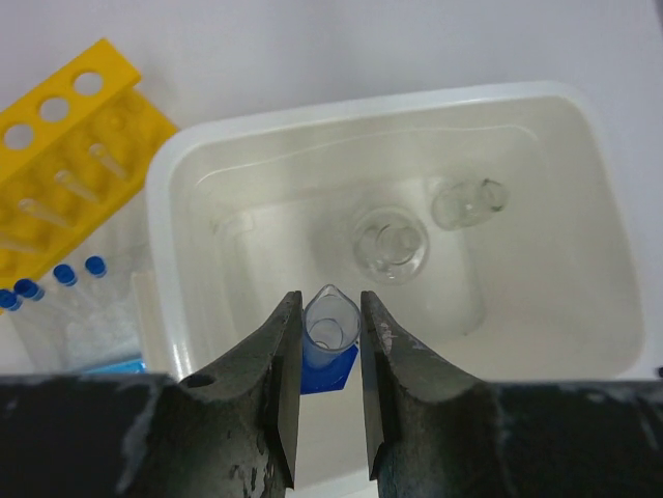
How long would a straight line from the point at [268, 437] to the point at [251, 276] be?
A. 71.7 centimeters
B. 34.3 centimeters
B
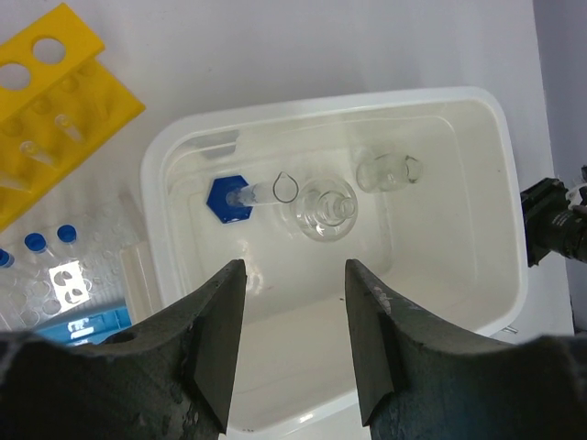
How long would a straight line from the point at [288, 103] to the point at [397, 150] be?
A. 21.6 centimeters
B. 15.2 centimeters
A
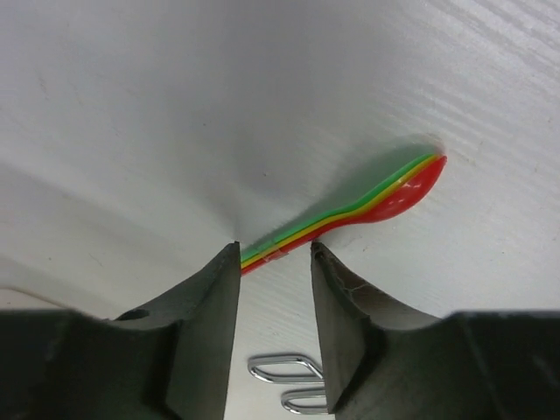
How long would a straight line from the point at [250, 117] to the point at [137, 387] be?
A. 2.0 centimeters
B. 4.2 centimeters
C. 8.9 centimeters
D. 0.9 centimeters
C
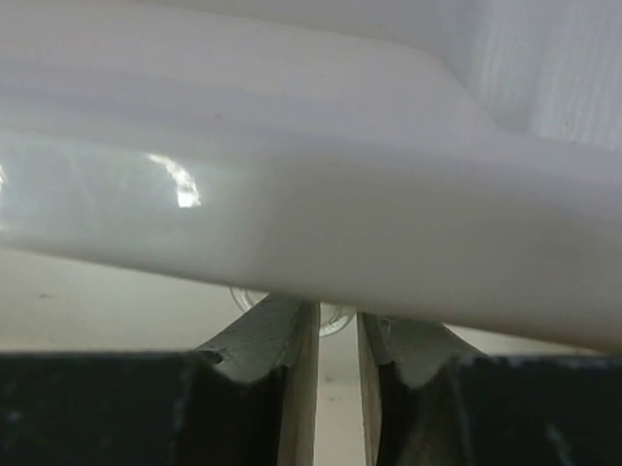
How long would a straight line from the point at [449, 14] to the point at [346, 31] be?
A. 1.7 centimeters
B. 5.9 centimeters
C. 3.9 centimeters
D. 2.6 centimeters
C
